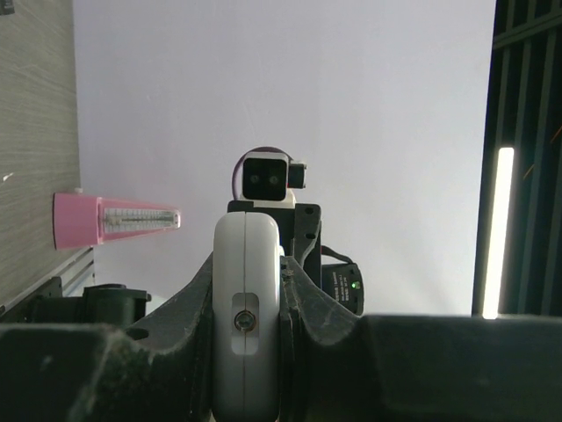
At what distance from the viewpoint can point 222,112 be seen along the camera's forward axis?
31.48 inches

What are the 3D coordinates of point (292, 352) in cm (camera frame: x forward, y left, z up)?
(8.5, -0.3, -3.1)

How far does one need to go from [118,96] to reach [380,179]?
602 mm

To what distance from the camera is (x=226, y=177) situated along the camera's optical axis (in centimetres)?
82.1

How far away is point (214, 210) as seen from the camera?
0.825 meters

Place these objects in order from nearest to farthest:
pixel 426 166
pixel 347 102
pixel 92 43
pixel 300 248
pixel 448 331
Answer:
pixel 448 331, pixel 300 248, pixel 92 43, pixel 347 102, pixel 426 166

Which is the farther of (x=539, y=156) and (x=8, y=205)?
(x=539, y=156)

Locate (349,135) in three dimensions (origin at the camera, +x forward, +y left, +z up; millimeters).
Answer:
(866, -152, 170)

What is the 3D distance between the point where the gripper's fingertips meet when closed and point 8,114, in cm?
46.4

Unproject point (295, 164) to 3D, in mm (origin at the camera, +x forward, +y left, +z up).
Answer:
(356, -13, 43)

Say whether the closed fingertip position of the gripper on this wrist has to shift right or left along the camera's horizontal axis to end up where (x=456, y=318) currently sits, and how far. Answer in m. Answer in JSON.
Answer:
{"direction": "right", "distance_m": 0.028}

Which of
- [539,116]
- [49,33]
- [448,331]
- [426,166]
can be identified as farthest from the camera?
[539,116]

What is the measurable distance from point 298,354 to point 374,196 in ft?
2.792

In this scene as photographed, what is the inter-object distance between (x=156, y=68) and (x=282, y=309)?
78.0cm

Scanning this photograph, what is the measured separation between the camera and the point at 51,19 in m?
0.580

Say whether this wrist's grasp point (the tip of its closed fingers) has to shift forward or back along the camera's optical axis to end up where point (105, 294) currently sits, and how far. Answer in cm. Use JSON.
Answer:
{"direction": "forward", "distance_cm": 33.6}

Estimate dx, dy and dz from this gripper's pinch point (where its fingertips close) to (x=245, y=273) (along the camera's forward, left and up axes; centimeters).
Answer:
(-5.8, -0.3, 0.4)

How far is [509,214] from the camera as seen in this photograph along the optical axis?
229.4cm

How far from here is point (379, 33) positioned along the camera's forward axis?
84.9cm

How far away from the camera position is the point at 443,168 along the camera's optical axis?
927 millimetres

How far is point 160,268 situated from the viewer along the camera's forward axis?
817 millimetres

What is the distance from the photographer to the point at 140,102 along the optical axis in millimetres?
761

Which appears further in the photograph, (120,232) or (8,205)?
(120,232)

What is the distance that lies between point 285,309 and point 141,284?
0.793 metres

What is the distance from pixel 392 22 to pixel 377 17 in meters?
0.037

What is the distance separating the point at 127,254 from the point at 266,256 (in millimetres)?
780

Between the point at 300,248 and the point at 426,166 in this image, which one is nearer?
the point at 300,248
